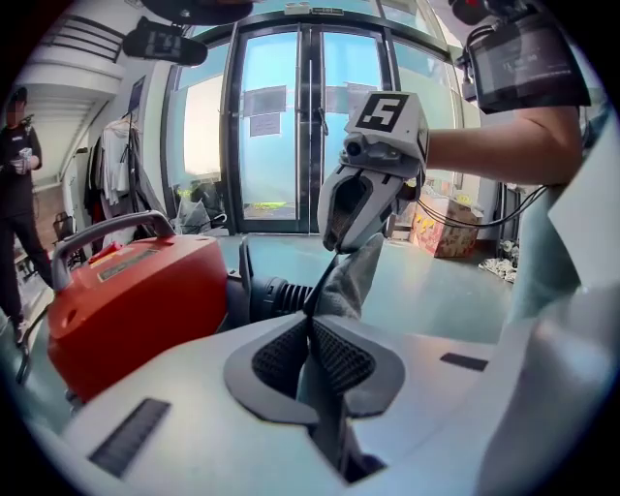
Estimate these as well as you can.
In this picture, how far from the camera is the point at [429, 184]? Approximately 1.058 m
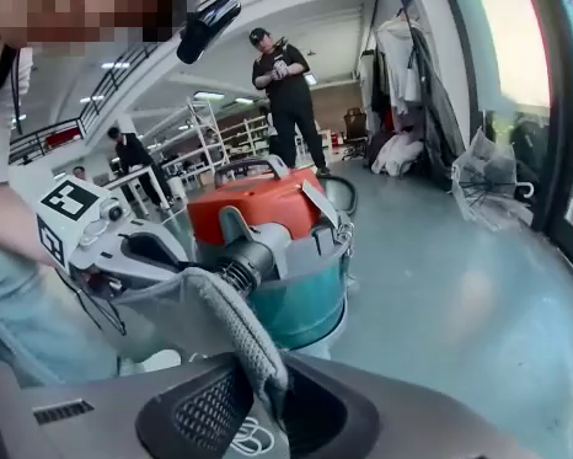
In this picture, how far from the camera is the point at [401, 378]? Approximately 0.337 m
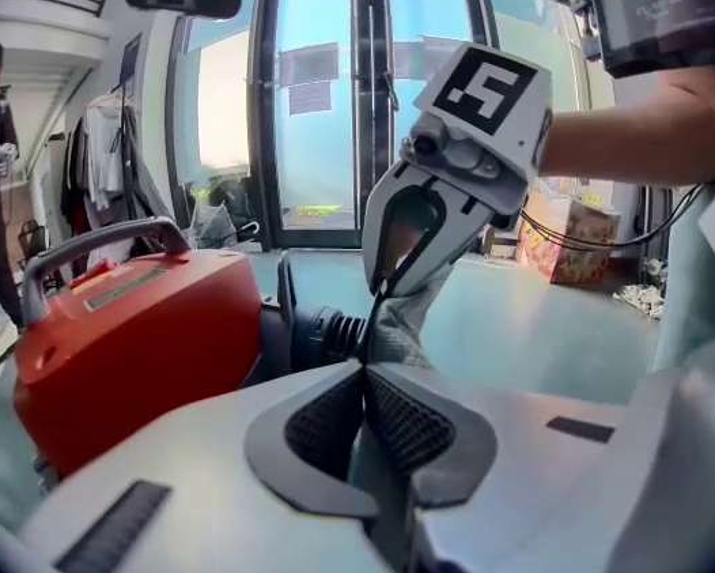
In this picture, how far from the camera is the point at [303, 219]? Approximately 1.447 m
